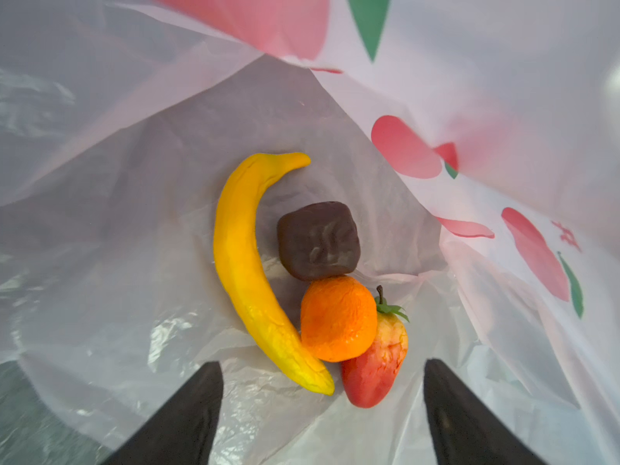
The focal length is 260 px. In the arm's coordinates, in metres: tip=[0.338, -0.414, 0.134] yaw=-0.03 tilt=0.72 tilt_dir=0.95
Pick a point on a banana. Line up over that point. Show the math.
Banana: at (251, 273)
Spot straight below the gripper: (255, 326)
Offset right in the image ≈ -0.004 m
Offset up in the image ≈ 0.033 m
Image right, in the arm's axes = (cos(yaw), sin(yaw)) = (cos(-0.03), sin(-0.03)) = (1.000, -0.030)
Image up, in the arm's axes = (-sin(yaw), cos(yaw)) = (0.030, 1.000)
Move = offset right × image right + offset up × image up = -0.004 × (1.000, -0.030) + 0.033 × (0.030, 1.000) = (-0.003, 0.033) m
Target = tip + move = (0.338, -0.414) + (-0.003, 0.033) = (0.335, -0.381) m
Distance to move = √((-0.003)² + 0.033²) = 0.033 m
Lined up already (within 0.02 m)? 0.033 ≥ 0.02, so no
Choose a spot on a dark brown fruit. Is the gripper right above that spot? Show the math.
Dark brown fruit: at (317, 240)
Spot straight below the gripper: (255, 326)
Offset right in the image ≈ 0.036 m
Offset up in the image ≈ 0.053 m
Image right, in the arm's axes = (cos(yaw), sin(yaw)) = (cos(-0.03), sin(-0.03)) = (1.000, -0.030)
Image up, in the arm's axes = (-sin(yaw), cos(yaw)) = (0.030, 1.000)
Move = offset right × image right + offset up × image up = 0.036 × (1.000, -0.030) + 0.053 × (0.030, 1.000) = (0.038, 0.052) m
Target = tip + move = (0.338, -0.414) + (0.038, 0.052) = (0.376, -0.362) m
Distance to move = √(0.038² + 0.052²) = 0.064 m
Lined up (within 0.02 m)? 0.064 ≥ 0.02, so no
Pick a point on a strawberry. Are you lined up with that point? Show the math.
Strawberry: at (376, 362)
Spot straight below the gripper: (255, 326)
Offset right in the image ≈ 0.089 m
Offset up in the image ≈ -0.031 m
Image right, in the arm's axes = (cos(yaw), sin(yaw)) = (cos(-0.03), sin(-0.03)) = (1.000, -0.030)
Image up, in the arm's axes = (-sin(yaw), cos(yaw)) = (0.030, 1.000)
Move = offset right × image right + offset up × image up = 0.089 × (1.000, -0.030) + (-0.031) × (0.030, 1.000) = (0.088, -0.034) m
Target = tip + move = (0.338, -0.414) + (0.088, -0.034) = (0.426, -0.448) m
Distance to move = √(0.088² + (-0.034)²) = 0.094 m
Lined up (within 0.02 m)? 0.094 ≥ 0.02, so no
